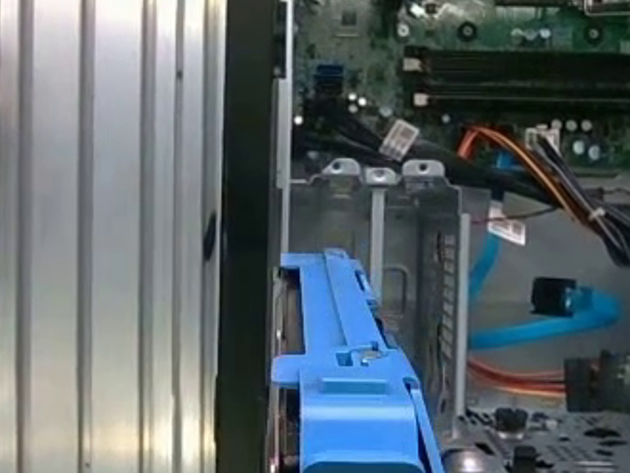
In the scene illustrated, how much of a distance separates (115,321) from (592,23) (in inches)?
13.56

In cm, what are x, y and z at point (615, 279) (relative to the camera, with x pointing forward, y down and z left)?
(46.7, 2.6, -18.3)

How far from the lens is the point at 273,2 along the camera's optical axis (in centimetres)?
30.0

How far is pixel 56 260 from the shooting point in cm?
47.9

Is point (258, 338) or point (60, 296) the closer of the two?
point (258, 338)

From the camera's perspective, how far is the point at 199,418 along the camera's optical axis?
480mm

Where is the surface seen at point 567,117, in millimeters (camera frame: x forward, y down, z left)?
(448, -70, -148)

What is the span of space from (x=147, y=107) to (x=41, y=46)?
0.079 metres

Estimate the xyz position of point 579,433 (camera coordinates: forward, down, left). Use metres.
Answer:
(0.422, 0.109, -0.146)

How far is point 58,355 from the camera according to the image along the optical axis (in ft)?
1.575

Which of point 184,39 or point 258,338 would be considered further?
point 184,39

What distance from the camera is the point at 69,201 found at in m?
0.478

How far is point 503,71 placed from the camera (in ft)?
1.470

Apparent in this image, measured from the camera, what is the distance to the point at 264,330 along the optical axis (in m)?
0.300

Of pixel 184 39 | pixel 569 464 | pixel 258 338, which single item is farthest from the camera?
pixel 184 39

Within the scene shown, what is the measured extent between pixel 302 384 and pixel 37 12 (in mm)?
430

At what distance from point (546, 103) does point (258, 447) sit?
0.880ft

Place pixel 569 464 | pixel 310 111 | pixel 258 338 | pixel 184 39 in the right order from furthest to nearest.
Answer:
pixel 184 39, pixel 310 111, pixel 569 464, pixel 258 338

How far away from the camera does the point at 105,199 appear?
1.568ft

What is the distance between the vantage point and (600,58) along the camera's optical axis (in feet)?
1.468

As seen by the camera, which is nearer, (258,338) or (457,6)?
(258,338)

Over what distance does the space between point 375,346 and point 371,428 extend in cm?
2.9

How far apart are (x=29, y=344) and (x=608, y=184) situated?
37.3 cm
